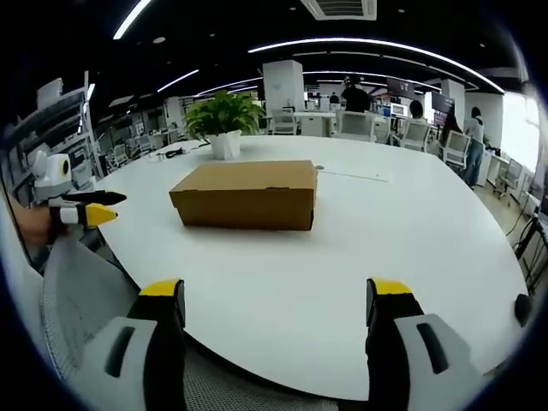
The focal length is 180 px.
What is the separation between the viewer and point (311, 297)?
0.726ft

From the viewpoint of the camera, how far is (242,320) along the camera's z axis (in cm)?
19.7

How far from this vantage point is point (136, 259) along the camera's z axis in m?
0.29

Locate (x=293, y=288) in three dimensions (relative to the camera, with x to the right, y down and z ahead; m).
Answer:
(0.026, 0.124, 0.237)

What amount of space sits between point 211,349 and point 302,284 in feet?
0.52

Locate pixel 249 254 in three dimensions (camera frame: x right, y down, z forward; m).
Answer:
(-0.044, 0.091, 0.303)

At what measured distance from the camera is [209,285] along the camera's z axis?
0.812 feet

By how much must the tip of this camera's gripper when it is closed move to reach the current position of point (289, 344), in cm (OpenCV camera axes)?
(0.6, 11.3, 3.7)

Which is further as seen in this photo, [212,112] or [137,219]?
[212,112]

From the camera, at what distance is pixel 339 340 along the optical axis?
0.16 meters

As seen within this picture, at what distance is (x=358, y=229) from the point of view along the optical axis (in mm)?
332

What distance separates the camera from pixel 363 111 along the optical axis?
2.18m

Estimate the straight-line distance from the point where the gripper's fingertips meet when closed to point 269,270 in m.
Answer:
0.15

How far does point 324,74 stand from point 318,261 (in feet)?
20.86

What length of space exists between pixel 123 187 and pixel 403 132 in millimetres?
2889

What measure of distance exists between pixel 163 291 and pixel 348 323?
211 millimetres

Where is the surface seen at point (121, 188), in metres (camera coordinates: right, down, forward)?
(-0.816, -0.072, 0.696)

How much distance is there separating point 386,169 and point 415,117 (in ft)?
6.44

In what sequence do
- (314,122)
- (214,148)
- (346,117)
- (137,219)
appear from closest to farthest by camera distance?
(137,219) → (214,148) → (346,117) → (314,122)

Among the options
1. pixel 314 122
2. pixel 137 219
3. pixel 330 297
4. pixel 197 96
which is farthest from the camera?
pixel 197 96

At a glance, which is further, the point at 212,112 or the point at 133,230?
the point at 212,112

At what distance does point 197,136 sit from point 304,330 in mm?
883

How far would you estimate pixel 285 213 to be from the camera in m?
0.33

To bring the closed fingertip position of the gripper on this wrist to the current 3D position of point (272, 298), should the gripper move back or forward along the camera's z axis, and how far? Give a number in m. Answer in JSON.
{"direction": "forward", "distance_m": 0.099}

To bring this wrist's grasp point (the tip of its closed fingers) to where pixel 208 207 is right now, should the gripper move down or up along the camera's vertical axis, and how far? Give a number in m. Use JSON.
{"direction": "up", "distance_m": 0.045}

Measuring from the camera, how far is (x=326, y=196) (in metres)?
0.45

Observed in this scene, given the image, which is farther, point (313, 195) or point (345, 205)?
point (345, 205)
